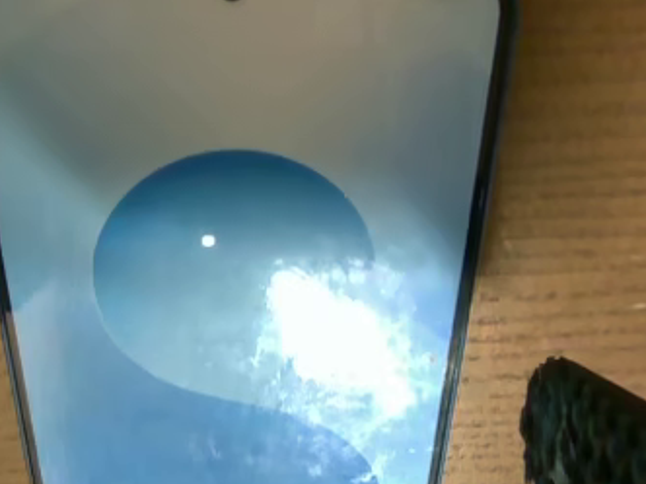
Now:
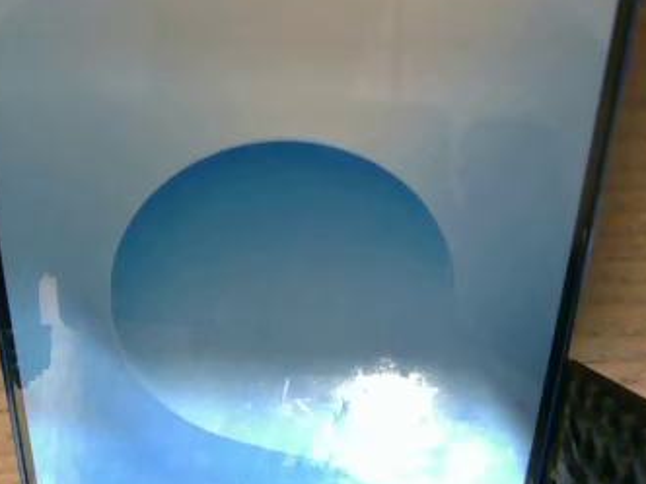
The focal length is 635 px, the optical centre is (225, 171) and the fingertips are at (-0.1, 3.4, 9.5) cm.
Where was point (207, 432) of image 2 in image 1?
[177, 387]
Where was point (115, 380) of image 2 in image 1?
[98, 348]
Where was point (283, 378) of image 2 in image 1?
[237, 342]
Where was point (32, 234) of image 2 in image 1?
[26, 227]
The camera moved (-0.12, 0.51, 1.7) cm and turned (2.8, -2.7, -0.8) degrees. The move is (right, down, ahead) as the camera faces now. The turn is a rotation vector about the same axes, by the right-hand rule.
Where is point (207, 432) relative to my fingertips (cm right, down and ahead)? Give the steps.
In image 1: (177, 387)
Lens distortion: small
With the camera's turn undone = (177, 387) rotated by (-2.8, 2.7, 0.8) degrees = (203, 421)
Shift in y = 421 - 432 = -11 px
Pixels from centre = 421 - 171 = 250 px
Depth = (focal length × move down - pixels from centre × move ahead) / shift = (635 × 0.51 - 250 × 1.7) / (-11) = (323.85 - 425) / (-11) = -101.15 / (-11) = 9.2 cm
Right of the camera = (x - centre x) × depth / focal length = (207 - 225) × 9.2 / 635 = -0.3 cm
Down from the camera = (y - centre y) × depth / focal length = (432 - 171) × 9.2 / 635 = 3.8 cm
From the fingertips = (right, down, depth) - fingertips = (-0.3, 3.8, 9.2) - (-0.1, 3.4, 9.5) = (-0.2, 0.4, -0.3) cm
Would the fingertips close on that exact spot? yes
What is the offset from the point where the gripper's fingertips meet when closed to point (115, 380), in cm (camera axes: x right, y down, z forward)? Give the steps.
In image 1: (98, 348)
Lens distortion: small, but the parallax is too slight for a reliable depth
Depth by eye ≈ 8.5 cm
Right of the camera = (x - centre x) × depth / focal length = (115 - 225) × 8.5 / 635 = -1.5 cm
Down from the camera = (y - centre y) × depth / focal length = (380 - 171) × 8.5 / 635 = 2.8 cm
From the fingertips = (right, down, depth) - fingertips = (-1.5, 2.8, 8.5) - (-0.1, 3.4, 9.5) = (-1.4, -0.6, -1.0) cm
Would the fingertips close on that exact spot? yes
